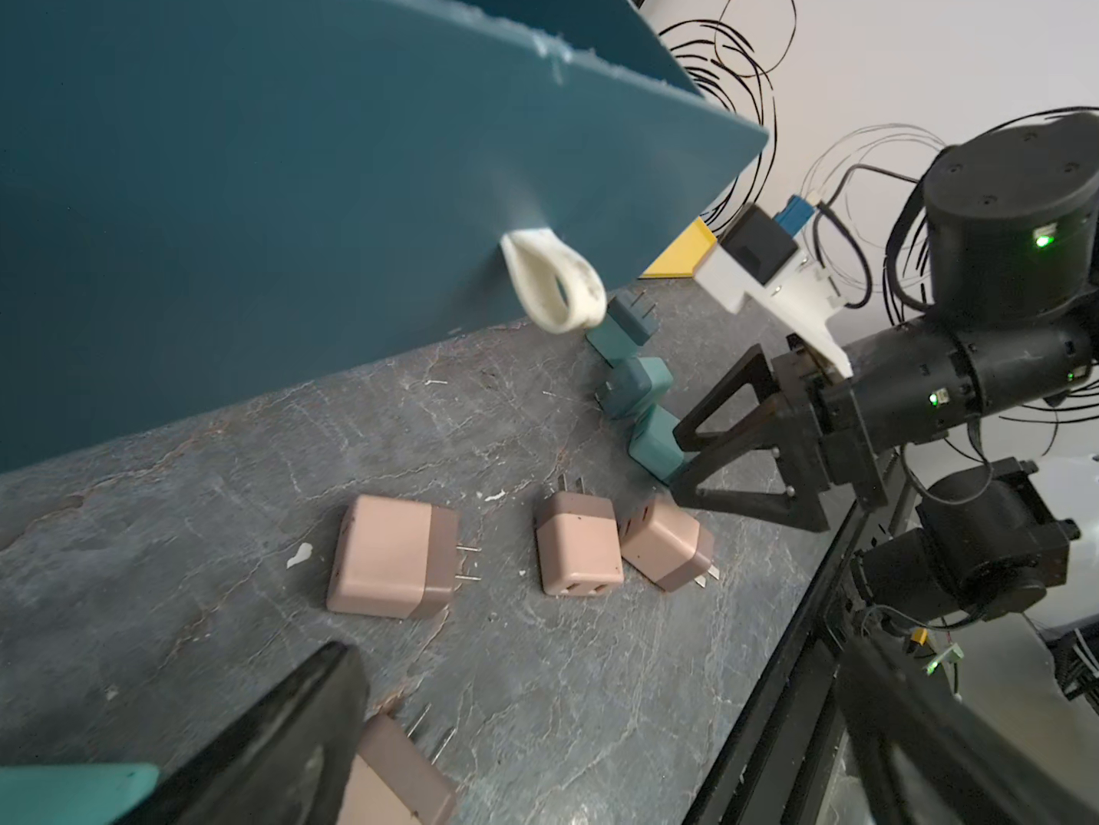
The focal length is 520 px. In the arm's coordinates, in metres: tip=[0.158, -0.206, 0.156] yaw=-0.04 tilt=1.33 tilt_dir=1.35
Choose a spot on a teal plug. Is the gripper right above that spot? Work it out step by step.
Teal plug: pixel (45, 793)
Spot straight below the gripper: (347, 793)
Error right in the image ≈ -0.079 m
Error up in the image ≈ -0.010 m
Image right, in the arm's axes = (cos(yaw), sin(yaw)) = (cos(-0.04), sin(-0.04)) = (0.999, -0.040)
Image up, in the arm's axes = (-sin(yaw), cos(yaw)) = (0.040, 0.999)
Move = error right · image right + error up · image up = -0.079 · (0.999, -0.040) + (-0.010) · (0.040, 0.999) = (-0.079, -0.007) m
Goal = tip + move = (0.158, -0.206) + (-0.079, -0.007) = (0.079, -0.213) m
Length of the move = √((-0.079)² + (-0.007)²) = 0.079 m
Lined up (within 0.02 m)? 0.079 ≥ 0.02, so no
